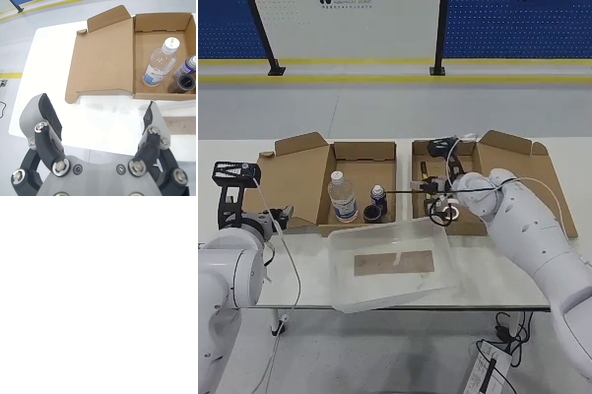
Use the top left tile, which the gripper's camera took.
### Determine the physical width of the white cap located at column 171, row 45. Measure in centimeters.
2.9 cm.

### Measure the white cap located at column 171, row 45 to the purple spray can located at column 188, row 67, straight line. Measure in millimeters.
130 mm.

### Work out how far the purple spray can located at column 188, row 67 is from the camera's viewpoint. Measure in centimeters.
27.9 cm.

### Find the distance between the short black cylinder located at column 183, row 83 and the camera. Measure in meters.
0.299 m.

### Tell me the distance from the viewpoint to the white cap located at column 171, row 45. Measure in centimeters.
20.2 cm.

